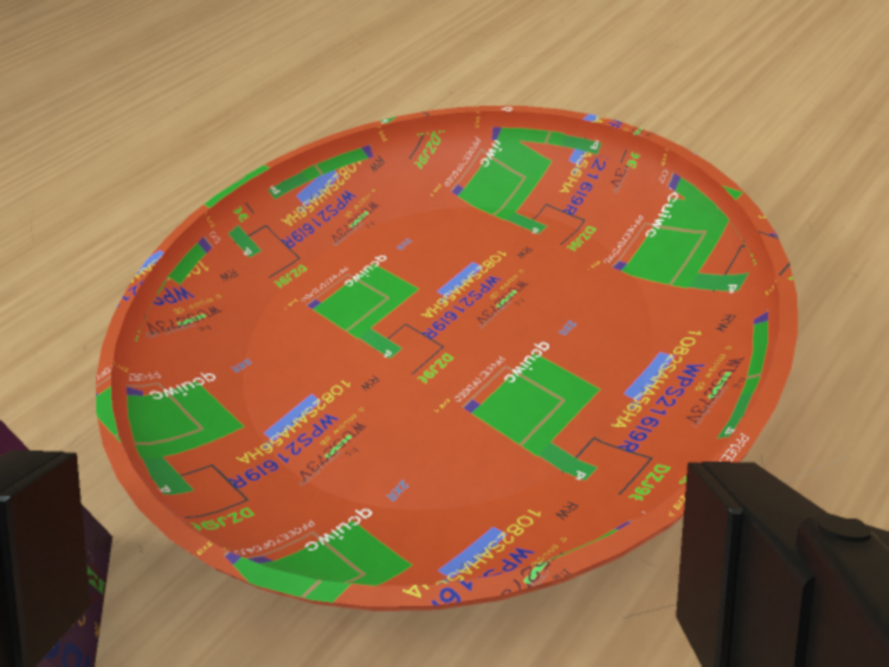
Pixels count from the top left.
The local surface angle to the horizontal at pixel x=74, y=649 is 90°.
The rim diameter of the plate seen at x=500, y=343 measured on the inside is 201 mm.
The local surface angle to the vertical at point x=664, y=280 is 69°.
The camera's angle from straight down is 45°.
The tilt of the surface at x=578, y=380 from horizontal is 0°.
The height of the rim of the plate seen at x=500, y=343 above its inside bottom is 24 mm.
